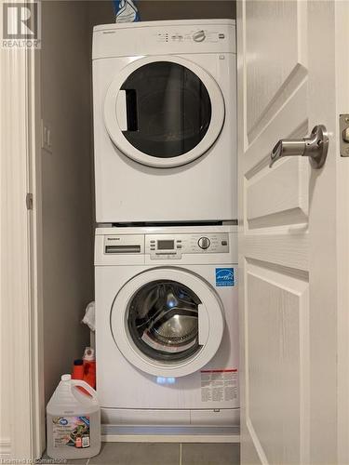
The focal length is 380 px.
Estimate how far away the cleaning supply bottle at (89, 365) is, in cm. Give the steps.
Endpoints: (90, 346), (92, 388)
Real span ~ 18.2 cm
Apparent span = sqrt((92 - 90)**2 + (388 - 346)**2) = 42 px
Depth = focal length * real span / apparent span = 380 * 18.2 / 42 = 164.7 cm
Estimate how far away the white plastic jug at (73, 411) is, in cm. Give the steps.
Endpoints: (68, 374), (68, 459)
Real span ~ 31.4 cm
Apparent span = 459 - 374 = 85 px
Depth = focal length * real span / apparent span = 380 * 31.4 / 85 = 140.4 cm
